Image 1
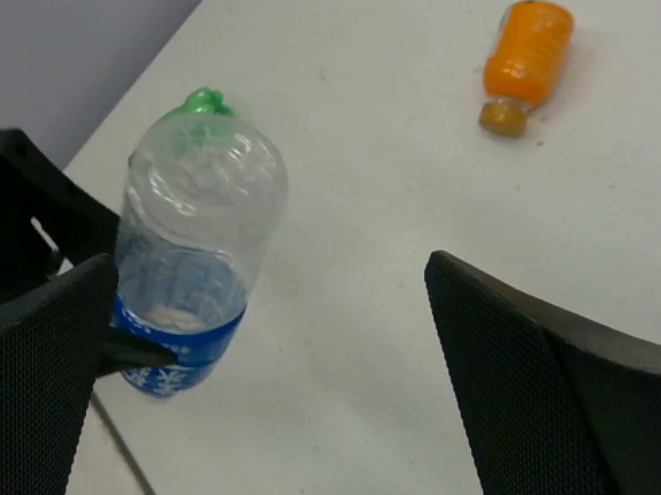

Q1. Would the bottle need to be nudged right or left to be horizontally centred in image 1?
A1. left

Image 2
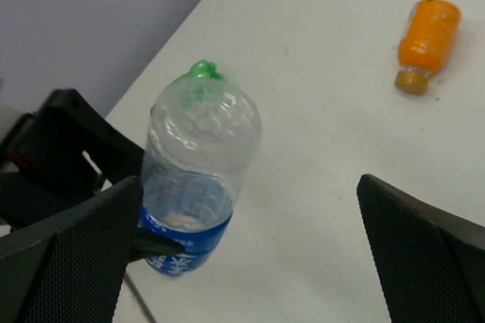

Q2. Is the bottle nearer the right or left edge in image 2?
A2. right

